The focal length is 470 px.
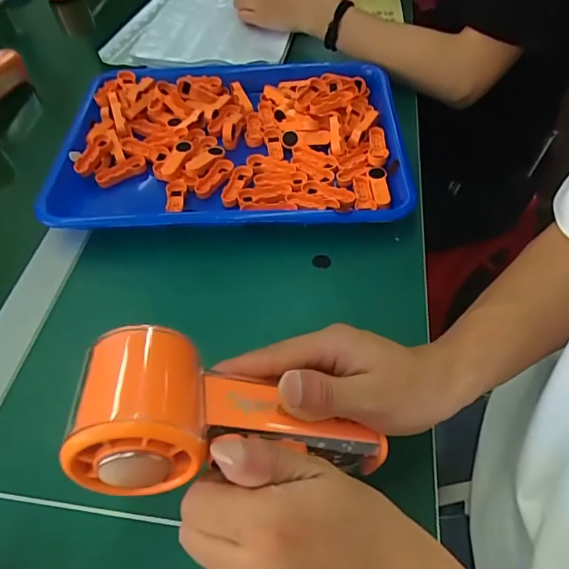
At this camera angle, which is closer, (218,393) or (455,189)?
(218,393)

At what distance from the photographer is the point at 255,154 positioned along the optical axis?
470mm

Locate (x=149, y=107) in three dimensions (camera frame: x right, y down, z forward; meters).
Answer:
(-0.144, -0.188, 0.497)

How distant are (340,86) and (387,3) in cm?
32.2

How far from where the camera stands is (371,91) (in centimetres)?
52.1

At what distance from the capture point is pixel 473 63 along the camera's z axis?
0.482 m

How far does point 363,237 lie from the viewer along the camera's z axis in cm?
41.4

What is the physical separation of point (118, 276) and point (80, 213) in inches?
2.48

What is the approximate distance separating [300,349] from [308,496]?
7.6 centimetres

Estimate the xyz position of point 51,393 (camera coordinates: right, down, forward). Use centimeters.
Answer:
(-17.7, 8.2, 35.5)

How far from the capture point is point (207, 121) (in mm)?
494

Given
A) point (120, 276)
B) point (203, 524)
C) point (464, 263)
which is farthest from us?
point (464, 263)

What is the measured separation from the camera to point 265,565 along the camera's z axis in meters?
0.180

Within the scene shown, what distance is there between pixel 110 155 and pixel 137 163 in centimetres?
2.6

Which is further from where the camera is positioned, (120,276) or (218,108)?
(218,108)

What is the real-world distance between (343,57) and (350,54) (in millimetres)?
26

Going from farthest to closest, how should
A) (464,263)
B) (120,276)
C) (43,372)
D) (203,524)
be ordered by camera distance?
(464,263), (120,276), (43,372), (203,524)

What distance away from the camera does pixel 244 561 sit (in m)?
0.184

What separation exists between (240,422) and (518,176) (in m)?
0.667

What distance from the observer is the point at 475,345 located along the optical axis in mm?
273

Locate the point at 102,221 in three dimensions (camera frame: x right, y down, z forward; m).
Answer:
(-0.152, -0.053, 0.391)

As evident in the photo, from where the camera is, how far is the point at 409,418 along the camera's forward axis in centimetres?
23.9
